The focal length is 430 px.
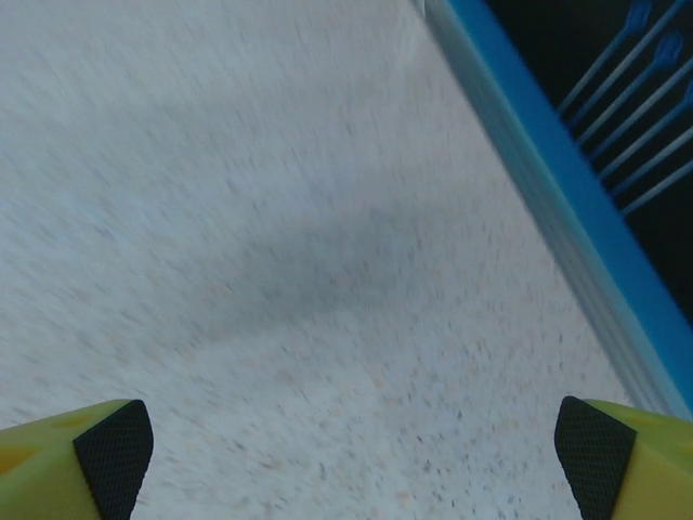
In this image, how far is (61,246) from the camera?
26.0 centimetres

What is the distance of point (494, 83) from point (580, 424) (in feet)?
1.236

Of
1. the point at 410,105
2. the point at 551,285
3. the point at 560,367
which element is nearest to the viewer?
the point at 560,367

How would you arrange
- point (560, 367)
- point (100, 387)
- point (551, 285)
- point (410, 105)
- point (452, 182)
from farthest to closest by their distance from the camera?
1. point (410, 105)
2. point (452, 182)
3. point (551, 285)
4. point (560, 367)
5. point (100, 387)

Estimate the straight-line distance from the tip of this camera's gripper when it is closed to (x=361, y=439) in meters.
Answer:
0.161

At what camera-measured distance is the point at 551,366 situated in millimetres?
276

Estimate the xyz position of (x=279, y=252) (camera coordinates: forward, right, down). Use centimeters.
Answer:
(28.1, -4.5, -0.8)

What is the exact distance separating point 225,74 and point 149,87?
59 mm

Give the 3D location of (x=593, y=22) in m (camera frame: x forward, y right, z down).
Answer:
(0.339, 0.198, -0.195)

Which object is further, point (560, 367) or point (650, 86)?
point (650, 86)

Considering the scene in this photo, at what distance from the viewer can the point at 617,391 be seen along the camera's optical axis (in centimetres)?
27.6

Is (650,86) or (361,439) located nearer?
(361,439)

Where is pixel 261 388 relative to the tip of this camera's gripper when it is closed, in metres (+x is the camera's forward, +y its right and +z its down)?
(0.150, -0.051, 0.037)

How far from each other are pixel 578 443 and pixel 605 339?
245mm

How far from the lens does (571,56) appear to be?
366 millimetres

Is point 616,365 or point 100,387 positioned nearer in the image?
point 100,387

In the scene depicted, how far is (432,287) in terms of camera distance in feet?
0.942

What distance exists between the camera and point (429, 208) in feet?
1.031

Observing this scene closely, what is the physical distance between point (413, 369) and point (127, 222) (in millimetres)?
205

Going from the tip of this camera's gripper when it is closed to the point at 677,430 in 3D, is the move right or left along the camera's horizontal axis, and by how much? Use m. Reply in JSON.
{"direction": "right", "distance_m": 0.056}

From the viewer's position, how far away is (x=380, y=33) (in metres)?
0.389

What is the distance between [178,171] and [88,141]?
67 millimetres

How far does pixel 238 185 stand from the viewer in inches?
11.71

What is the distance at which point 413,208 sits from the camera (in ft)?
1.023

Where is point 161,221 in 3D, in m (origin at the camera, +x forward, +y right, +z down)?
(0.278, -0.122, -0.028)

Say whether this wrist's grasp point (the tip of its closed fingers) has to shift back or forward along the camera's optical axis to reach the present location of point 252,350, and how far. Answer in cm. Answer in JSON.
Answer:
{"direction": "forward", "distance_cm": 15.9}

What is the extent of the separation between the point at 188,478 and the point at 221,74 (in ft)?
0.954
